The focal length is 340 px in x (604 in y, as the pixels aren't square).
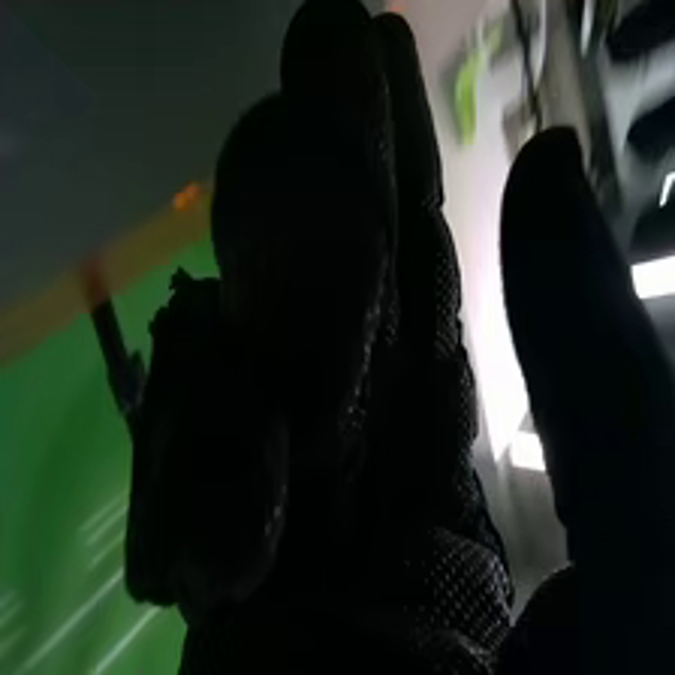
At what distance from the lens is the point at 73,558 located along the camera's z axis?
3.493 ft

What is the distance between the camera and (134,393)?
38.6cm

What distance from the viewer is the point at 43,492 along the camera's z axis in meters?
1.04

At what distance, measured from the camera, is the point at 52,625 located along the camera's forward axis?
1.04 m

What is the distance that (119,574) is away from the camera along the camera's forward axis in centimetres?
111.6

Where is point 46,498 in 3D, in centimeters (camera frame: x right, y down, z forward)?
(-90.5, 28.3, 103.8)

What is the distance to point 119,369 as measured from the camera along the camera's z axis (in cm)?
38.5

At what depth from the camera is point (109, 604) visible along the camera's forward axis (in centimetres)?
110.1

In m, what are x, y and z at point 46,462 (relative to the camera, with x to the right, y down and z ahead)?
(-0.908, 0.221, 1.041)

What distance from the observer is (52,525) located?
3.422 feet

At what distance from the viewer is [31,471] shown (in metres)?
1.02
